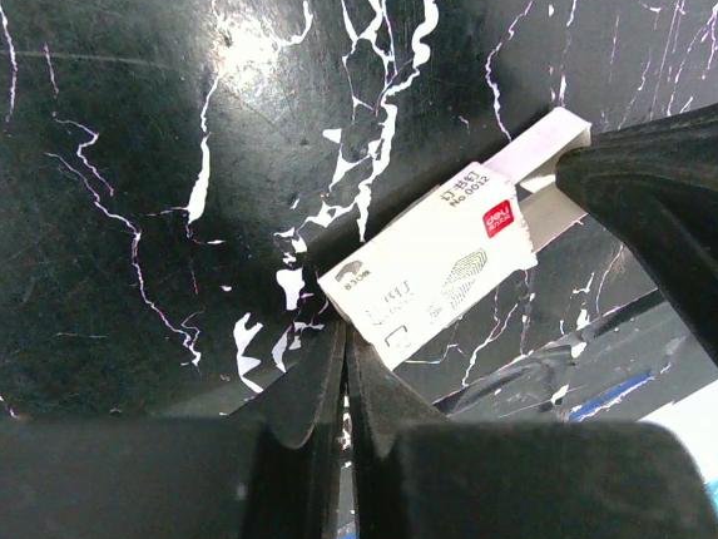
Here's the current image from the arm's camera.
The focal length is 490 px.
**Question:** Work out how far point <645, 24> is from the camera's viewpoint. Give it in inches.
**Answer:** Approx. 5.3 inches

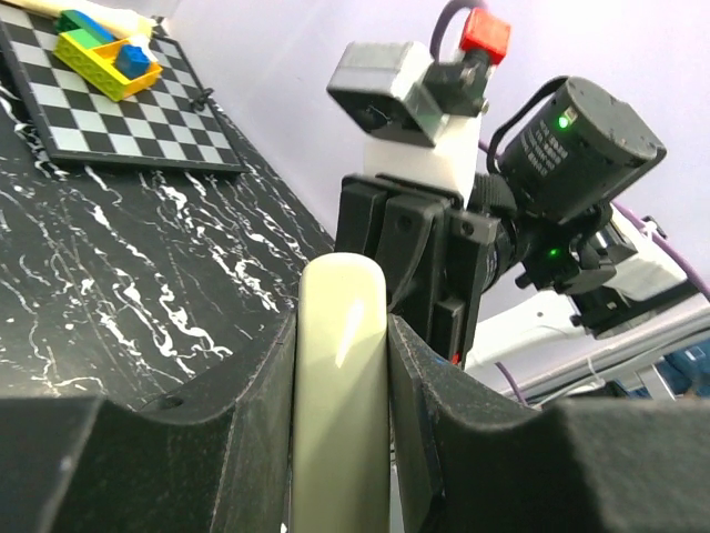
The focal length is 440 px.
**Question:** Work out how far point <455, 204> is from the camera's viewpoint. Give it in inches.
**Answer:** Approx. 7.6 inches

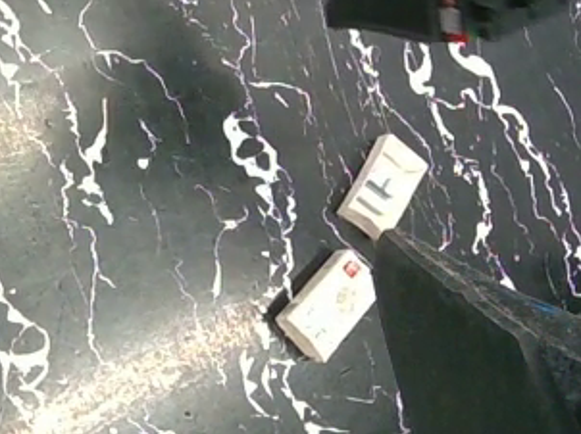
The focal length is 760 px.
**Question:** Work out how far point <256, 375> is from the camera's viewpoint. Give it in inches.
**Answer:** Approx. 16.0 inches

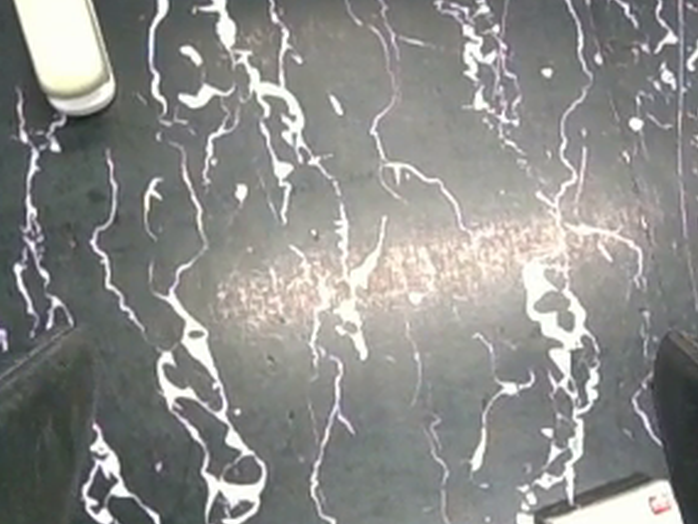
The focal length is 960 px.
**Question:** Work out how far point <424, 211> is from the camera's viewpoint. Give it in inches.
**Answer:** Approx. 17.2 inches

